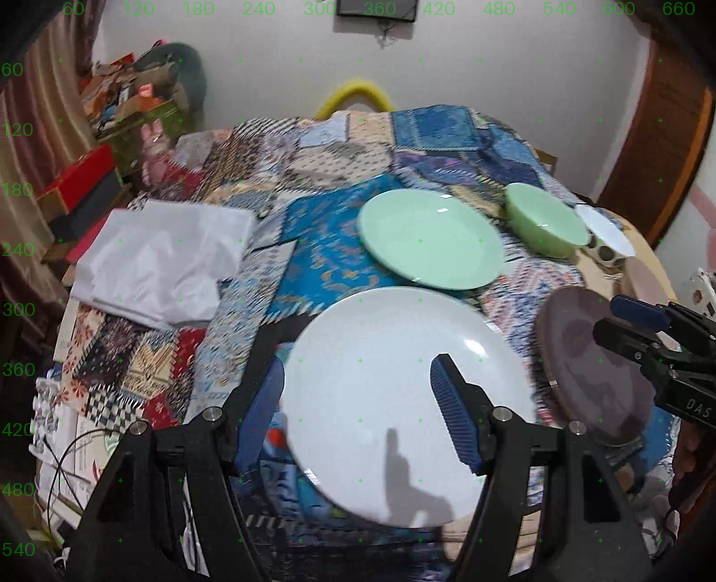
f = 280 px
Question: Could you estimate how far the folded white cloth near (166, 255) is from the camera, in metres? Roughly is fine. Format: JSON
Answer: {"answer_m": 0.45}

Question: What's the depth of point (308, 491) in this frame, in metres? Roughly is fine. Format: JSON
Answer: {"answer_m": 0.15}

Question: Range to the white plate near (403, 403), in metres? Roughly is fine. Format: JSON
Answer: {"answer_m": 0.19}

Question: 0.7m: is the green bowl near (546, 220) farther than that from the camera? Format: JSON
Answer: {"answer": false}

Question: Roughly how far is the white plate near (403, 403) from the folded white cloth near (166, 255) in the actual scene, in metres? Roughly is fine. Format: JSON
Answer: {"answer_m": 0.52}

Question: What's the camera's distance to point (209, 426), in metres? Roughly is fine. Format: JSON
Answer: {"answer_m": 0.06}

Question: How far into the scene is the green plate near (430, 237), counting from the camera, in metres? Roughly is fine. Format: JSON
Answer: {"answer_m": 0.33}

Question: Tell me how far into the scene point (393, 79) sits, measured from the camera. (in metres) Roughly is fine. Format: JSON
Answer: {"answer_m": 1.19}

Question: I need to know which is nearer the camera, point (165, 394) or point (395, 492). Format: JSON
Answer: {"answer": "point (395, 492)"}

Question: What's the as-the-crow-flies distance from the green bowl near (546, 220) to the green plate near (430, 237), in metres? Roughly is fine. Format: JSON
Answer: {"answer_m": 0.22}

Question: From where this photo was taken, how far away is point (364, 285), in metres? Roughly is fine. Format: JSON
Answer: {"answer_m": 0.26}

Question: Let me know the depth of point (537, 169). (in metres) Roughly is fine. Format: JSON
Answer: {"answer_m": 0.61}

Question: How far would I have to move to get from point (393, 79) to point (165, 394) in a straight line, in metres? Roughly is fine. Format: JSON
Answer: {"answer_m": 1.64}

